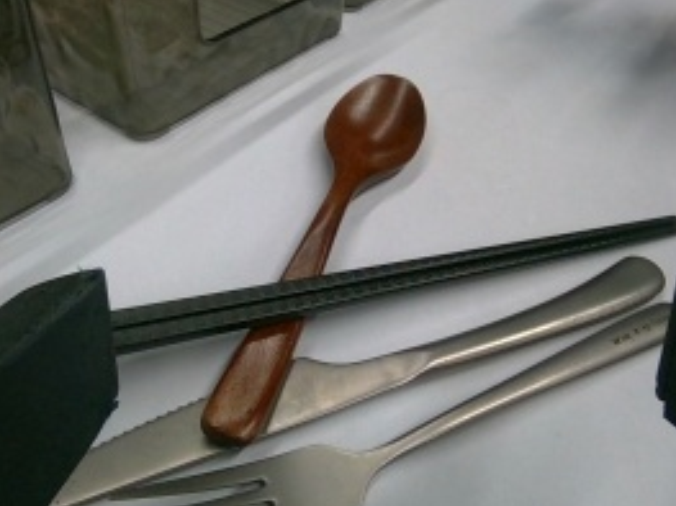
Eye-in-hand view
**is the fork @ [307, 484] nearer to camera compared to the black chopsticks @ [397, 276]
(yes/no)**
Yes.

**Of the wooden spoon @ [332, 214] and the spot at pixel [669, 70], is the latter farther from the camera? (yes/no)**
Yes.

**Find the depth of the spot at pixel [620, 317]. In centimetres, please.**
19.6cm.

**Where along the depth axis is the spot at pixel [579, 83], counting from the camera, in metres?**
0.314m.

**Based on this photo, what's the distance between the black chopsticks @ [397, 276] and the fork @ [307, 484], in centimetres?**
7.2cm.

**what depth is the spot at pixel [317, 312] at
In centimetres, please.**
17.6cm.

